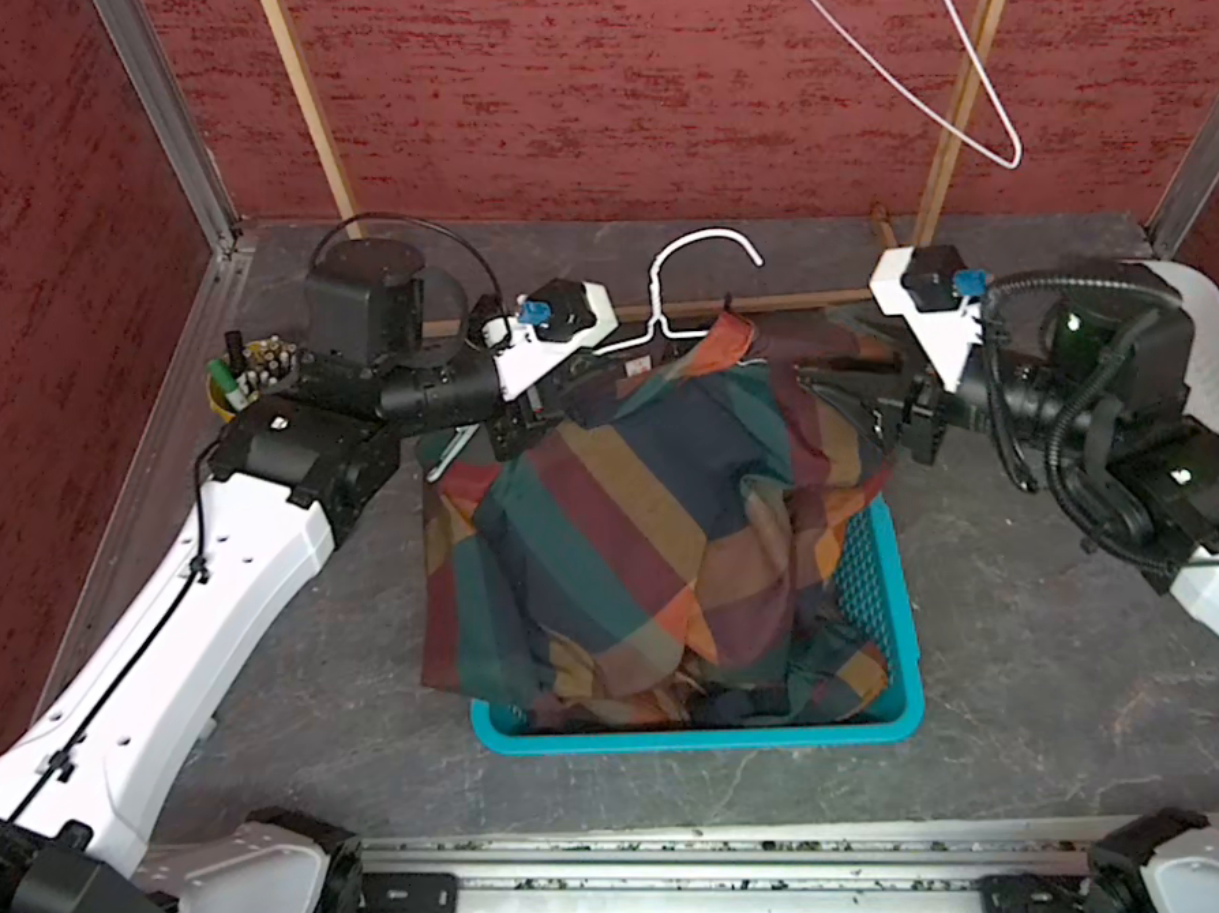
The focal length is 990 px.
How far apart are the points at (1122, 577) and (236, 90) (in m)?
1.06
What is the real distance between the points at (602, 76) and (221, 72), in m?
0.42
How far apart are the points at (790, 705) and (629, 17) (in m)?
0.68
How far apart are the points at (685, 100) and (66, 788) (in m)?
0.88
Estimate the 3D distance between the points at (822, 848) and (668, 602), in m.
0.30
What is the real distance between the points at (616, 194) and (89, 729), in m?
0.90
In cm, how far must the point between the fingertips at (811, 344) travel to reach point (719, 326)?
6.6
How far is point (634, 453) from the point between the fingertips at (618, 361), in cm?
7.5
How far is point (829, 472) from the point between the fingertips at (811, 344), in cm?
10.1
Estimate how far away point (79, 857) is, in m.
0.39
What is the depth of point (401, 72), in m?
1.09
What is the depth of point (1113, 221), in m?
1.25
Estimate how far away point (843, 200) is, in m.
1.23
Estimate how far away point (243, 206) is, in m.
1.25
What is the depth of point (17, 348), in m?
0.87
